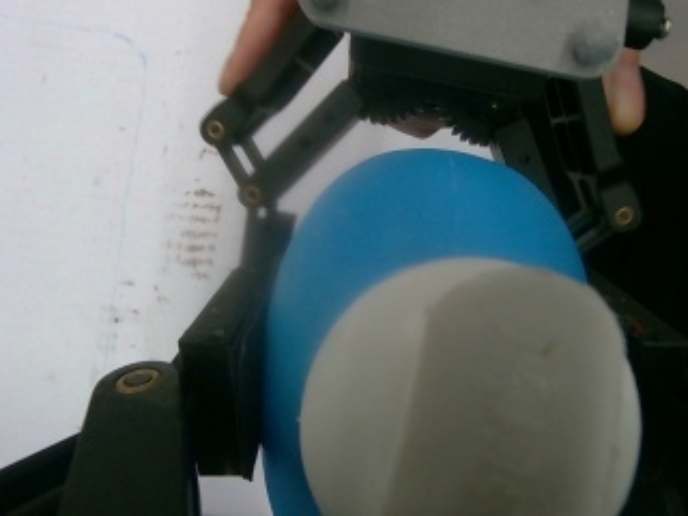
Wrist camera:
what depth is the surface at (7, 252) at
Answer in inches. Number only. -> 15.3
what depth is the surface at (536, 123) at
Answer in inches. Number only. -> 5.3
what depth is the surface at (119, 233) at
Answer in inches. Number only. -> 15.2
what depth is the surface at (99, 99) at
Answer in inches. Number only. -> 15.2
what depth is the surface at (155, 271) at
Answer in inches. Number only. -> 15.2
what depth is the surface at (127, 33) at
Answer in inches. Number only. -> 15.2
